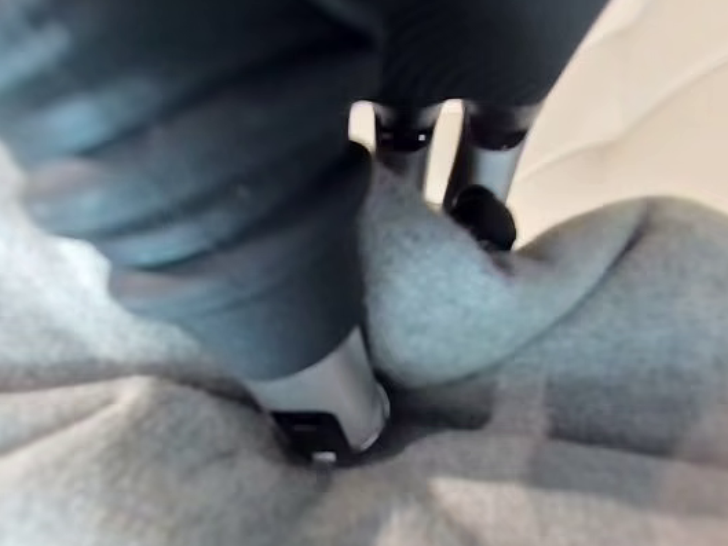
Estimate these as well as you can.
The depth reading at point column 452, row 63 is seventy-two millimetres.
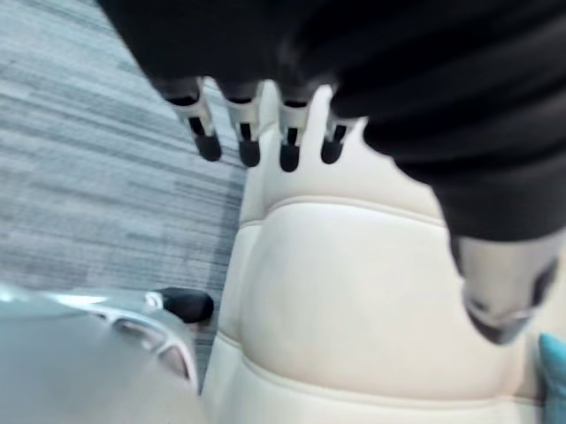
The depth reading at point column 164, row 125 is five hundred eighty millimetres.
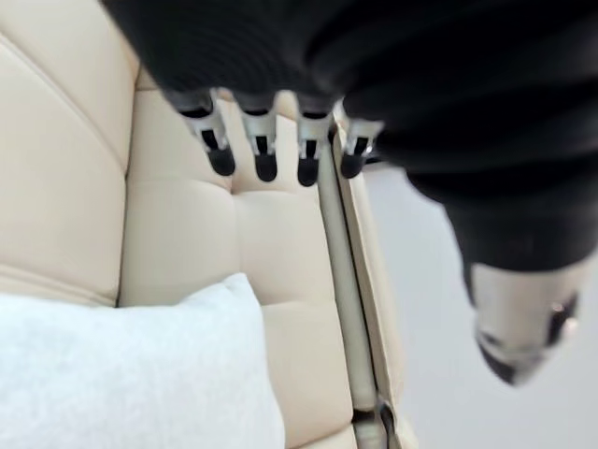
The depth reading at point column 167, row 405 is one hundred seventy-nine millimetres.
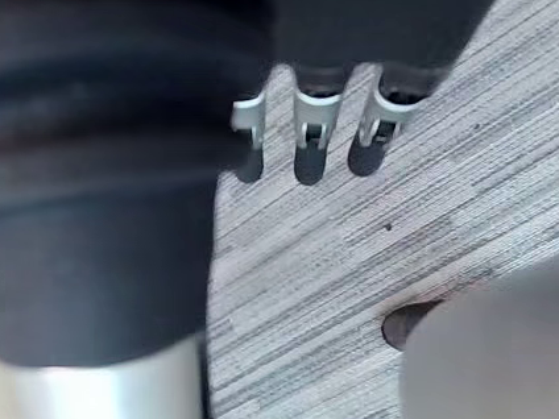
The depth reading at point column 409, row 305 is five hundred fifty-seven millimetres.
